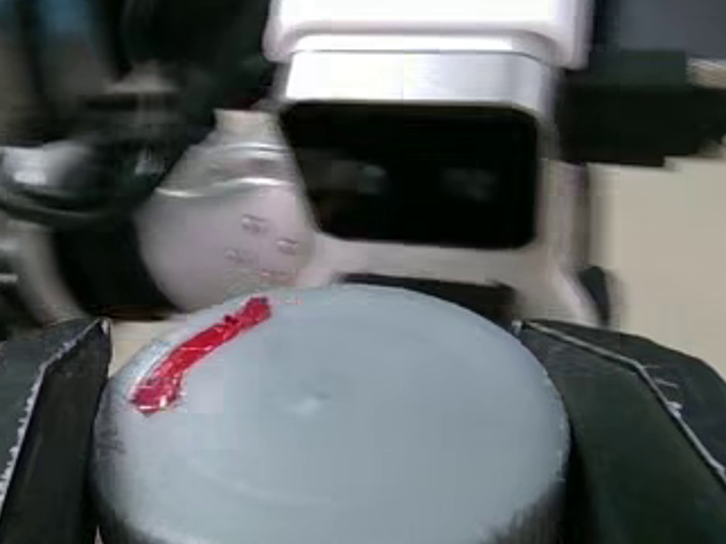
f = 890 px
1. Which one is more in the foreground, the surface at 427,48 or the surface at 131,147?
The surface at 427,48
2. Which one is more in the foreground, the surface at 544,351 or the surface at 334,59?
The surface at 544,351
3. Need to know if the surface at 208,402 is further from the camera than the surface at 528,37.
Nope
4. From this vantage point, how far off is the surface at 461,490 (millimetres)?
77mm
5. Could you tell me how far apart the surface at 544,351 and the surface at 528,37 really are (millimetres)?
58mm
6. What is the distance between the surface at 334,59 and the surface at 461,490, measured point to point (millimetres)?
81mm
7. How far is the surface at 208,402 located from the surface at 131,147 (millimetres)?
190mm
